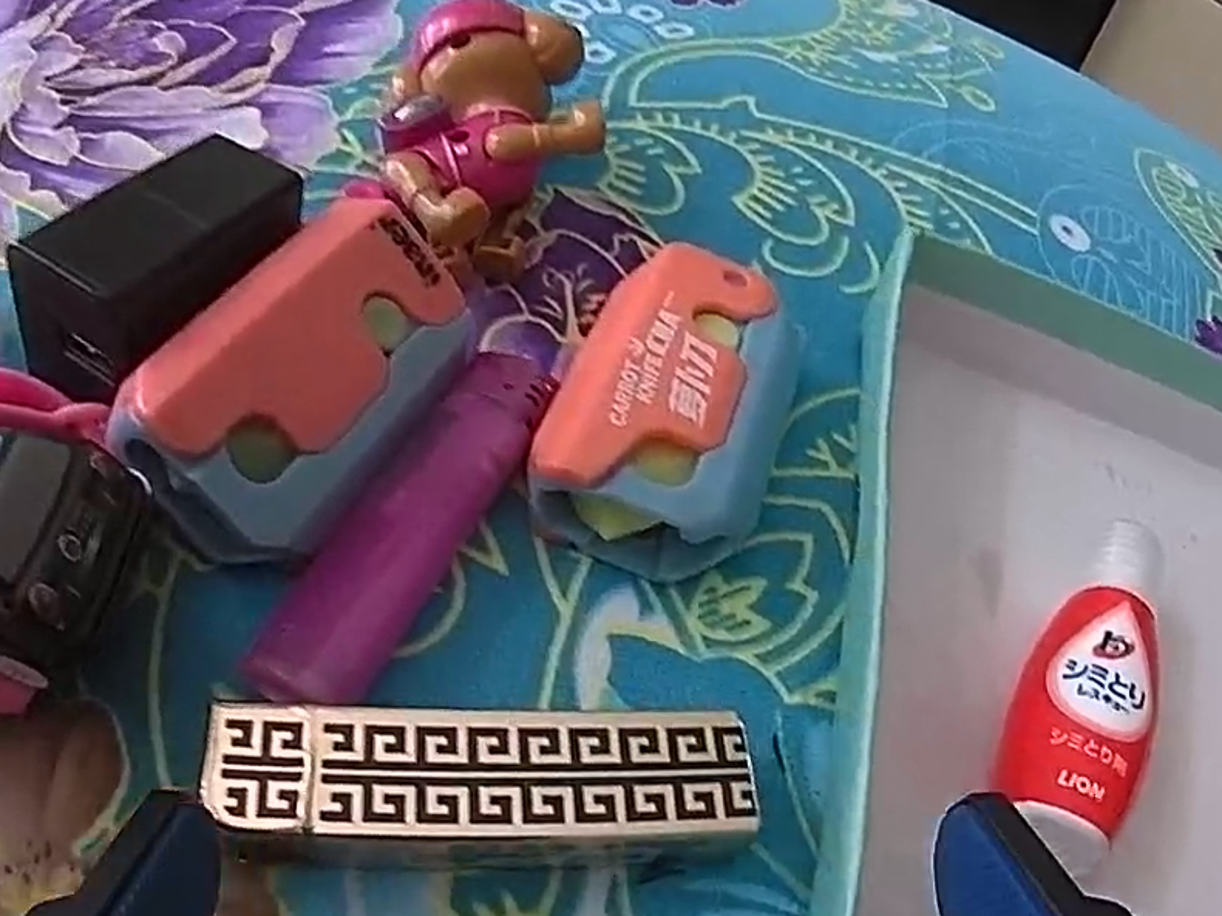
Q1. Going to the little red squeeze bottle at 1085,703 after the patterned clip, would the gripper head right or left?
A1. Right.

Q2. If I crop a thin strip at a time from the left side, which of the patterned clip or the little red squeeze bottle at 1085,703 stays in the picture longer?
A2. The little red squeeze bottle.

